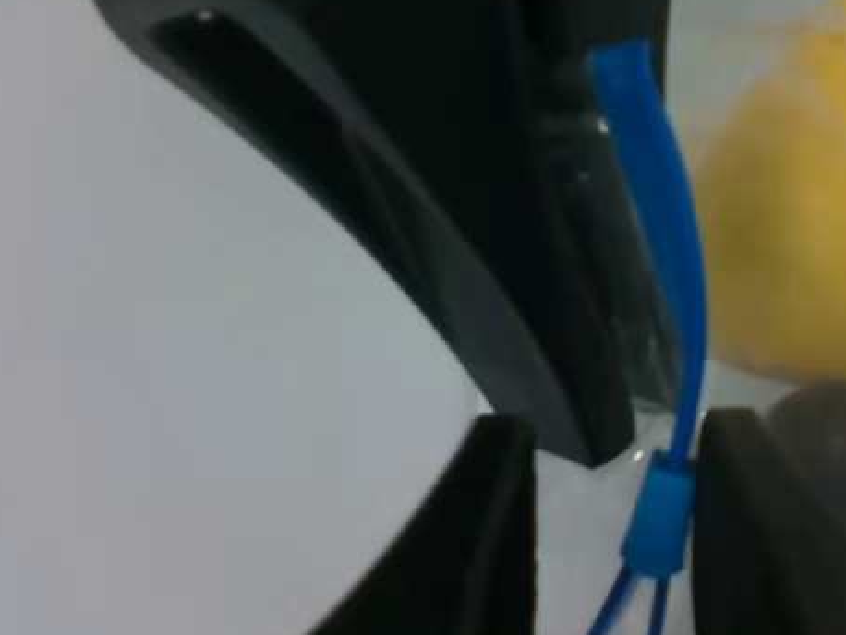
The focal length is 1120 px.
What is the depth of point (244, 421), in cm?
34.0
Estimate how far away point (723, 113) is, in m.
0.241
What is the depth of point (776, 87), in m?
0.233
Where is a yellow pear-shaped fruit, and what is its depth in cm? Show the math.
Pixel: (822, 198)
Edge pixels: (804, 27), (844, 380)
Size in the image = sqrt((844 - 804)**2 + (380 - 27)**2) = 355 px
Actual size ~ 7.7 cm
Depth = focal length * actual size / size in the image = 1120 * 7.7 / 355 = 24.3 cm
